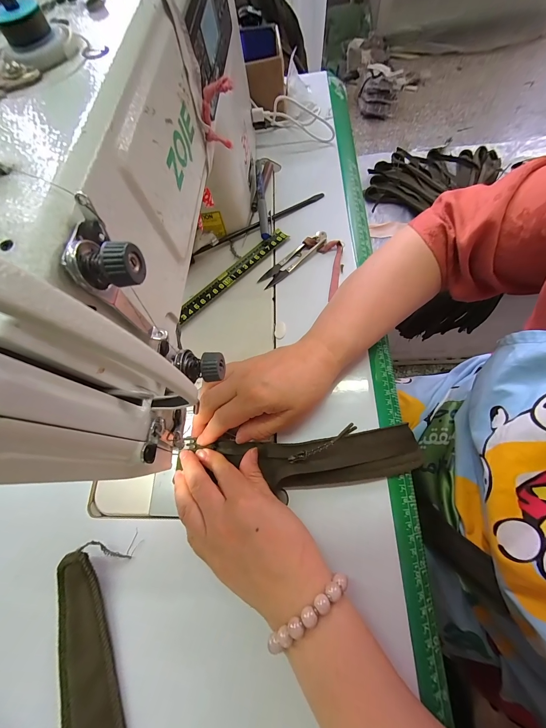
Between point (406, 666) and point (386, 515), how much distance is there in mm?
93

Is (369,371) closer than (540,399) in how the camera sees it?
No

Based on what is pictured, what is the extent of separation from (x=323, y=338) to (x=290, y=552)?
16.9 cm

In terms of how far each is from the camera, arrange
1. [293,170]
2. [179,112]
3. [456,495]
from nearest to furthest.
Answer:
1. [179,112]
2. [456,495]
3. [293,170]

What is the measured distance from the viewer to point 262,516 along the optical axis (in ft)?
0.643

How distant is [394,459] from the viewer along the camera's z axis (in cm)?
24.9

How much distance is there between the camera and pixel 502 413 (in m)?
0.234

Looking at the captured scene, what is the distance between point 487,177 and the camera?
697mm

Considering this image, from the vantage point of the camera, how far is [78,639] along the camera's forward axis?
0.717ft

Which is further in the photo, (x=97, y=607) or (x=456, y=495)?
(x=456, y=495)

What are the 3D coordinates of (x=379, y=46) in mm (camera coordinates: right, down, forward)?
(720, -2141, 1858)

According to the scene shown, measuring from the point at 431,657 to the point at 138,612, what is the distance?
0.234 meters

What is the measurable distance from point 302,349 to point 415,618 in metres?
0.232

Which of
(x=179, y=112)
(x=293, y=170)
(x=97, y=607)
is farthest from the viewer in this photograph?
(x=293, y=170)

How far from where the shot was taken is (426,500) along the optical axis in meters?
0.358

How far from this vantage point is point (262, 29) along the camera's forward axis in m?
0.379

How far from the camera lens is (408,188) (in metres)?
0.712

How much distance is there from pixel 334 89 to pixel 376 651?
0.734 meters

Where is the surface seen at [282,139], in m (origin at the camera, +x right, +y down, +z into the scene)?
(0.015, -0.358, 0.440)

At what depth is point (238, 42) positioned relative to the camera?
0.349 metres

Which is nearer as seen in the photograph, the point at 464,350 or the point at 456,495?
the point at 456,495

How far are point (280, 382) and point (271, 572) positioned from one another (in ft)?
0.433

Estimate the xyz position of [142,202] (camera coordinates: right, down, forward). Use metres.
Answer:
(-0.063, -0.078, 0.134)
